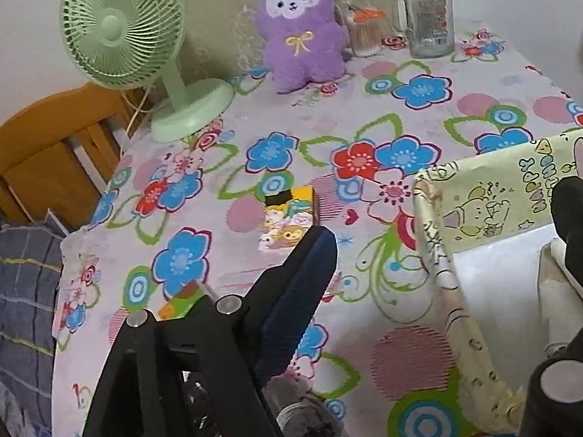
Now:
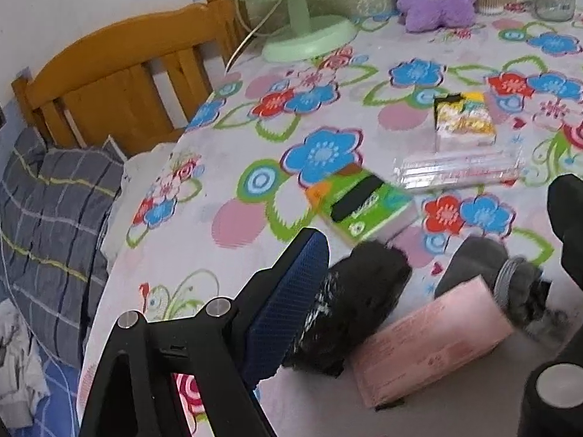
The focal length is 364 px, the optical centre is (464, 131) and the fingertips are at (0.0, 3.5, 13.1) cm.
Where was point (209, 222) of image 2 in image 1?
[106, 330]
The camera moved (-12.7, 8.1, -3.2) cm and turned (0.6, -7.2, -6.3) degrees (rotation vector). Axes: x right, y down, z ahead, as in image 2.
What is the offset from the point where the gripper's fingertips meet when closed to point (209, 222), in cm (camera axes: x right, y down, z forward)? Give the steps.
Match in image 1: (106, 330)
Lens distortion: too large to triangulate
Estimated depth ≈ 25.4 cm
Right of the camera ≈ -22.3 cm
Down from the camera ≈ 7.9 cm
Offset = (right, down, depth) − fingertips = (-22.3, 7.9, 25.4) − (0.0, 3.5, 13.1) = (-22.3, 4.4, 12.3) cm
Between the fingers? no
